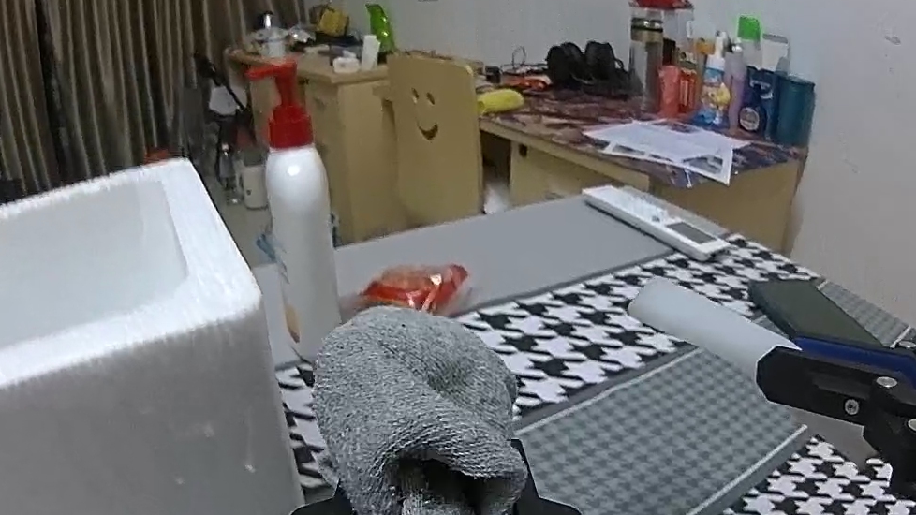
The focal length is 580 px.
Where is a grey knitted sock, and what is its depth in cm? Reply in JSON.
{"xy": [419, 434], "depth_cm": 8.9}
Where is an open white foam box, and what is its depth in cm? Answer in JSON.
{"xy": [46, 367], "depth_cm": 12.1}
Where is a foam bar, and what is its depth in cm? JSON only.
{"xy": [695, 316], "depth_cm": 19.2}
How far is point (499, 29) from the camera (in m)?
1.821
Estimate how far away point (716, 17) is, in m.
1.117
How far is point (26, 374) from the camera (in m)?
0.118
